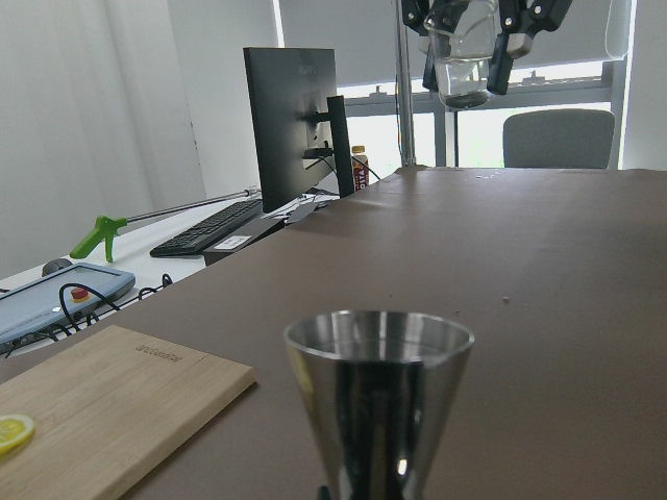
How far off is the spot at pixel [210, 367] from whoever took this picture? -> ~500 millimeters
Find the distance between the spot at pixel [356, 481] and the camera. -> ~114 millimeters
Do you think the spot at pixel [650, 205] or the spot at pixel [579, 267] is closer to the camera? -> the spot at pixel [579, 267]
Depth estimate for the spot at pixel [351, 331], please. -> ~142 millimeters
How far is the spot at pixel [126, 473] from where the picture was taken? -> ~375 millimeters
